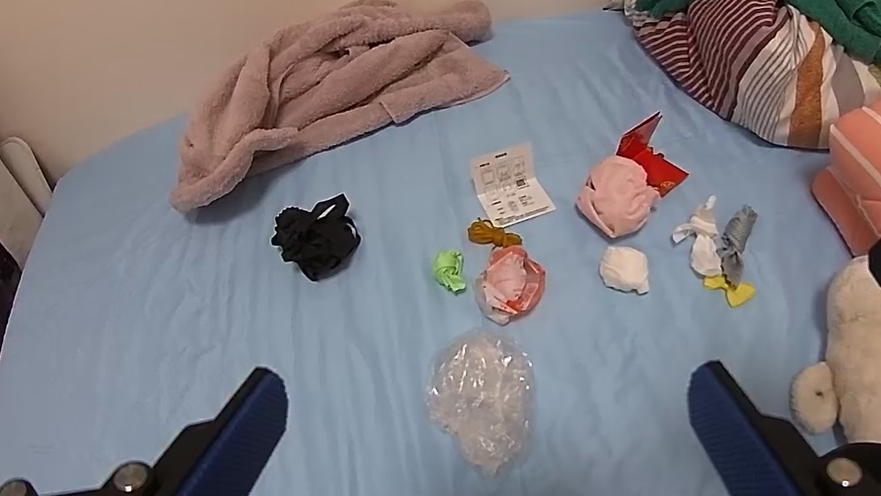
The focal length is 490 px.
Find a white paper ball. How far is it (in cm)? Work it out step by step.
Pixel: (625, 269)
Endpoints: (598, 270), (648, 270)
Apparent span = 648 - 598 = 50 px
Actual span ≈ 5.9 cm
Depth = focal length * actual span / apparent span = 490 * 5.9 / 50 = 57.8 cm
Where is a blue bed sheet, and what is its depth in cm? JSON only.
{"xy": [243, 353], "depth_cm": 55.7}
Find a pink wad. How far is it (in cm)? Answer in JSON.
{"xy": [615, 195], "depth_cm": 58.5}
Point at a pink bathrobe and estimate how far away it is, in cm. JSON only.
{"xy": [331, 87], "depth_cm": 75.9}
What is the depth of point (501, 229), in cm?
62.4
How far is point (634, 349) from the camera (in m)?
0.523
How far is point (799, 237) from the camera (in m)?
0.588
